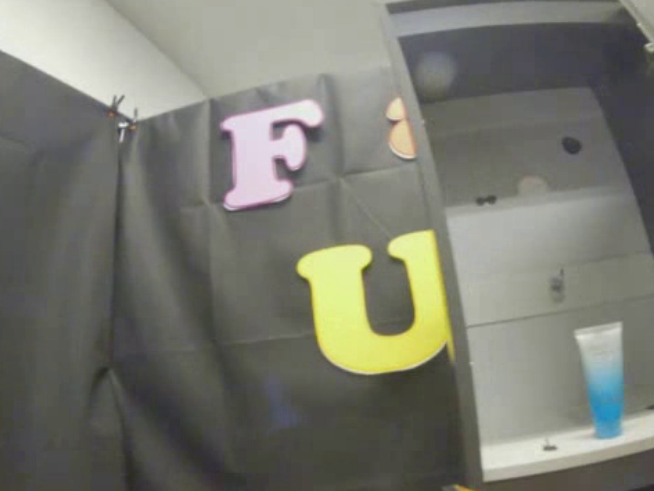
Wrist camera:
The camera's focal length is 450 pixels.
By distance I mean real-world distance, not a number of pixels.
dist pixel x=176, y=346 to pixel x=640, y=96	116 centimeters
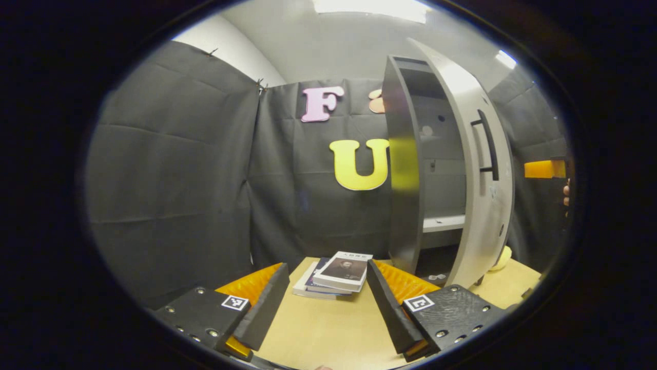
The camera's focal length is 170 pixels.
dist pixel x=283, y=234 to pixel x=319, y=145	67 centimeters
